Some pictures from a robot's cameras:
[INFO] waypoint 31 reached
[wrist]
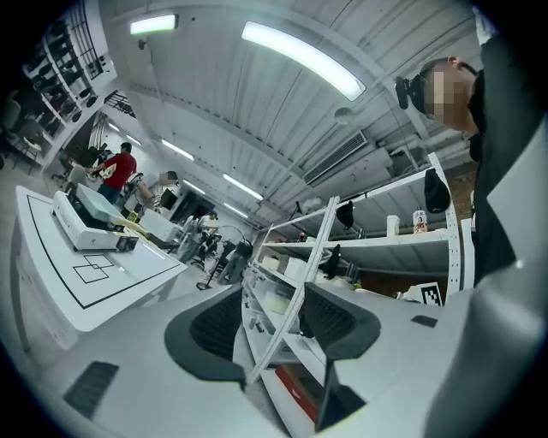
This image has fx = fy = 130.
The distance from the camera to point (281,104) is 1.45 m.
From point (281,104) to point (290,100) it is 0.16 m.
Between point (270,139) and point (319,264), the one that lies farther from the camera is point (270,139).
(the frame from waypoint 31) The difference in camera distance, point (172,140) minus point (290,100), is 1.88 m.
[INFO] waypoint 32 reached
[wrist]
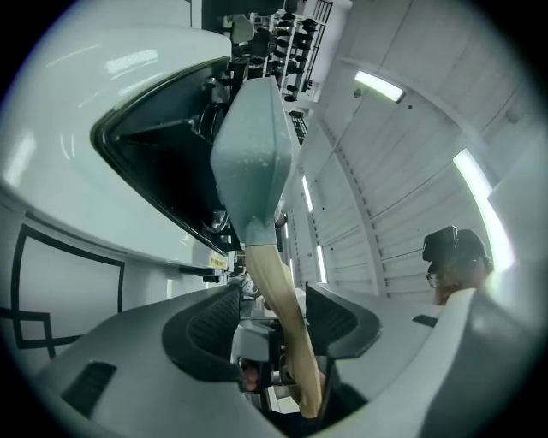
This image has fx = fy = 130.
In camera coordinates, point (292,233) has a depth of 5.38 m.
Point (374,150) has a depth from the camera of 1.82 m.
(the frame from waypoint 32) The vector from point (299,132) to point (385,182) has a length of 3.75 m.
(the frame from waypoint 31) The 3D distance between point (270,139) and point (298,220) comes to 1.51 m.
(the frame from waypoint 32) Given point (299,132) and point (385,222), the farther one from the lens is point (299,132).
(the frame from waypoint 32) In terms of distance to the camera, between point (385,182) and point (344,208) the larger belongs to point (344,208).
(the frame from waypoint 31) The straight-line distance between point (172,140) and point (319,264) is 5.25 m.
